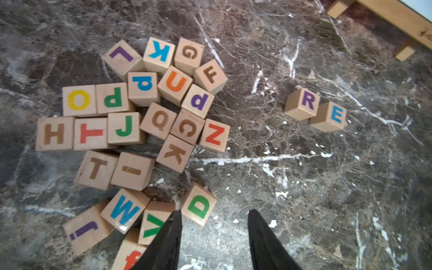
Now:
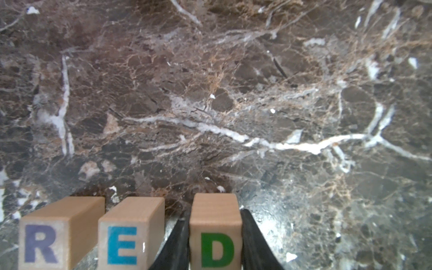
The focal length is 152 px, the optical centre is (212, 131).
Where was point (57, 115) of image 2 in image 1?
[291, 59]
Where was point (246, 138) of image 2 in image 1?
[361, 105]
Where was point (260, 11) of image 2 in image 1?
[372, 61]
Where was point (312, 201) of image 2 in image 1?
[382, 142]
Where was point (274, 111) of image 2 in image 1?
[372, 100]
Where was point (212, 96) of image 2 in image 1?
[351, 83]
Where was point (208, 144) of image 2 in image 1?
[347, 101]
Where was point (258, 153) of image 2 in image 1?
[365, 113]
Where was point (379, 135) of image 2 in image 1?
[406, 126]
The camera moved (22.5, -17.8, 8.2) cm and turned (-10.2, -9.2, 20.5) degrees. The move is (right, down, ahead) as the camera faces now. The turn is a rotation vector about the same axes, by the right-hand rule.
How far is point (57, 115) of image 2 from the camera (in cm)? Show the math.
Match in image 1: (291, 59)
Lens distortion: small, but non-square pixels can throw off triangulation
Depth by eye ≈ 11.4 cm
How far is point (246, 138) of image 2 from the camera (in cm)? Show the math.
Match in image 1: (361, 105)
Lens distortion: small
Corrected for the turn = (361, 105) rotated by (10.2, 9.2, -20.5) degrees = (405, -5)
Disparity in x = 405 - 246 = 159 px
Pixels from centre = 405 - 212 = 193 px
Depth = (focal length × move right - pixels from centre × move ahead) / disparity = (152 × 22.5 - 193 × 8.2) / 159 = (3420 - 1582.6) / 159 = 1837.4 / 159 = 11.6 cm
